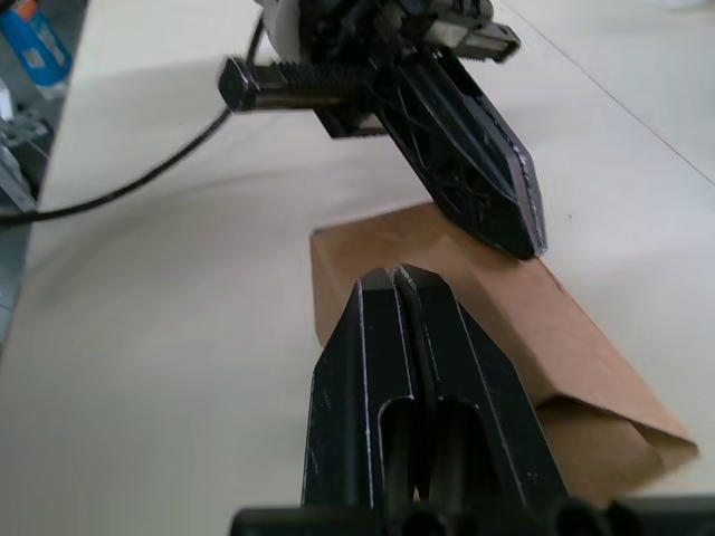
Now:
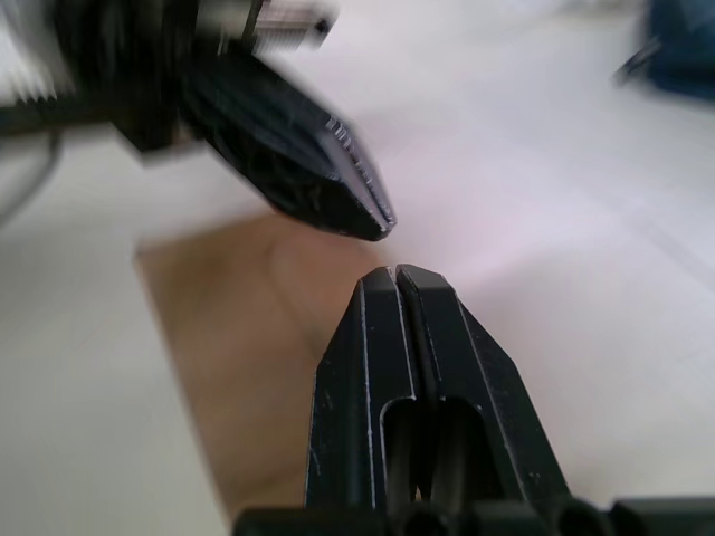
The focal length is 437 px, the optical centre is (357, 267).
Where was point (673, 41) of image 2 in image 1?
out of view
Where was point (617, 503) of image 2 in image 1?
on the gripper
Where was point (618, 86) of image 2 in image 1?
out of view
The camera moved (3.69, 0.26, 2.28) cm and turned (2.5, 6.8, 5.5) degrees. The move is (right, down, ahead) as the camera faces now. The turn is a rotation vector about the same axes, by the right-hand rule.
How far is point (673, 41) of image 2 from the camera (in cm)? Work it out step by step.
Same point in image 1: out of view, so can't triangulate
Estimated depth ≈ 32.8 cm
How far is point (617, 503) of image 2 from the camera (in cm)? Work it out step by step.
Same point in image 1: it moves with the camera, so can't triangulate
Estimated depth ≈ 4.8 cm
